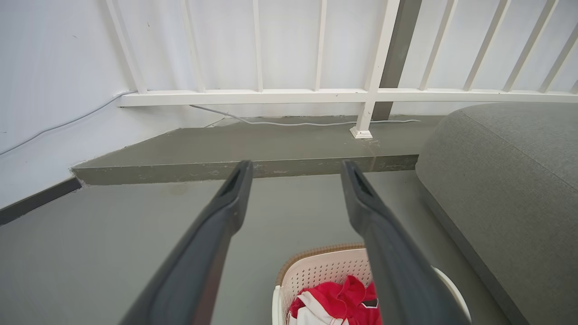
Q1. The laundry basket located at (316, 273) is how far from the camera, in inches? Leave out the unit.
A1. 16.5

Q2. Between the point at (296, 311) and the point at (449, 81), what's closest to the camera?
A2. point at (296, 311)

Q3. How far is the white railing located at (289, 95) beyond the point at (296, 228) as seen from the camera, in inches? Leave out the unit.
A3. 5.0

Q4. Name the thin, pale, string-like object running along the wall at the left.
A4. A cable

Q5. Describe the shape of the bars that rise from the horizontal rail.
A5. They are long, thin and straight.

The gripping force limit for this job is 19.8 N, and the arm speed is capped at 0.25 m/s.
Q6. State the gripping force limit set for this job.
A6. The gripping force limit is 19.8 N.

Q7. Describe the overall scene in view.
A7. A two-fingered gripper points toward a light-coloured basket holding red and white cloth on a grey floor. Behind it is a low grey ledge with a white railing, and a thin cable runs along the wall and ledge. A grey upholstered piece of furniture stands on the right.

